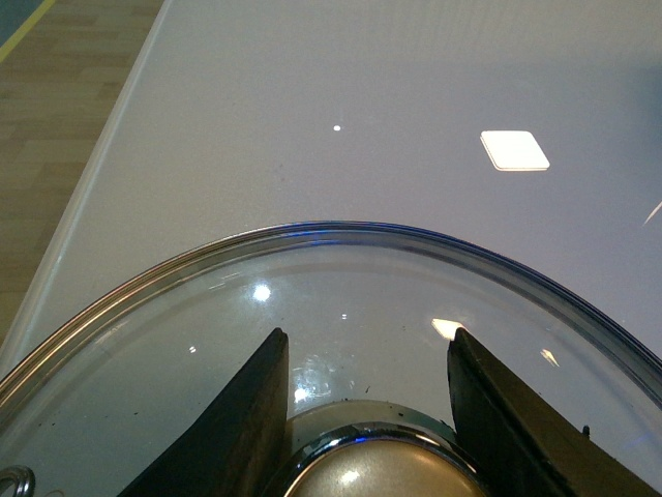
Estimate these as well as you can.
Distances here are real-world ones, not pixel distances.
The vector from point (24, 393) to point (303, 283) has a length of 107 mm.
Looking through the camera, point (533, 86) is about 313 mm away.
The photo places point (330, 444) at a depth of 74 mm.
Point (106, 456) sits 135 mm from the camera.
